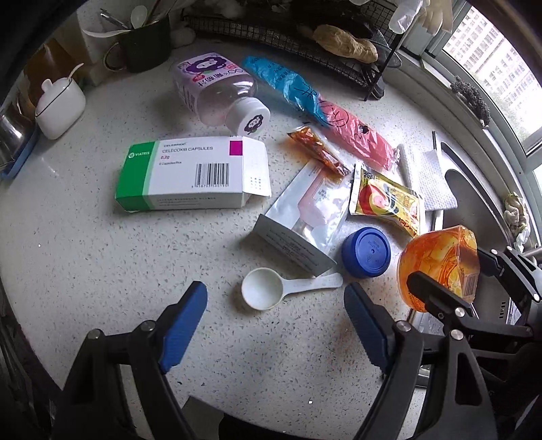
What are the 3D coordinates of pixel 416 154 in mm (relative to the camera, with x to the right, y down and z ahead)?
(192, -98, 219)

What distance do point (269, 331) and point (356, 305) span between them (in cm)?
7.8

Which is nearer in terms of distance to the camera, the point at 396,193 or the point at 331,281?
the point at 331,281

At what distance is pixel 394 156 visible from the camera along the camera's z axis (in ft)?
0.70

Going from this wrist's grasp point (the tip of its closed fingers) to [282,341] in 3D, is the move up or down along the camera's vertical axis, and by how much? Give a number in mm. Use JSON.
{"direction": "down", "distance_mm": 54}

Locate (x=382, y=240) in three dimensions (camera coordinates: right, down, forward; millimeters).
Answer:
(94, 11, 163)

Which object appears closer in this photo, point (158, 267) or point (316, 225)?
point (158, 267)

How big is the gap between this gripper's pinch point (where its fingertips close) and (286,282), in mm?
21

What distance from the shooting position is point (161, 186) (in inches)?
5.45

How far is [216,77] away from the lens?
0.488 feet

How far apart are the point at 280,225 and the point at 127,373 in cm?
18.4

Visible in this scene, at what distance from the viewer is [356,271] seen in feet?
0.52

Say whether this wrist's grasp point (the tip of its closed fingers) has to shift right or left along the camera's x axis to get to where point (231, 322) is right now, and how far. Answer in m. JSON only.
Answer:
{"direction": "left", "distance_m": 0.032}

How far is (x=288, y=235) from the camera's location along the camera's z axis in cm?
14.3

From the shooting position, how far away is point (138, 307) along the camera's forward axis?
0.433 ft

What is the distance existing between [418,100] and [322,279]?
421 millimetres

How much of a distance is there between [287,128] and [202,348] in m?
0.22

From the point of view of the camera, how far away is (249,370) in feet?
0.43

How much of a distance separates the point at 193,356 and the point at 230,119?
0.20 m

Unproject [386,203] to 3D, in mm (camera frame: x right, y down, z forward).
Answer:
(112, -23, 185)

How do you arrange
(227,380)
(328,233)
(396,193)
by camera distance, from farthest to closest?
(396,193)
(328,233)
(227,380)

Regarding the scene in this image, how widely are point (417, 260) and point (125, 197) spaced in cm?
22.2

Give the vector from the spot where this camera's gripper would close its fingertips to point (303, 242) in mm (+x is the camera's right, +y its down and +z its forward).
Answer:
(20, -24, 10)

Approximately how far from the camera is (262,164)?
16.9 cm

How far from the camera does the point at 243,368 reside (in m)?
0.13

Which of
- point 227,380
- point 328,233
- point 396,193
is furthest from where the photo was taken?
point 396,193
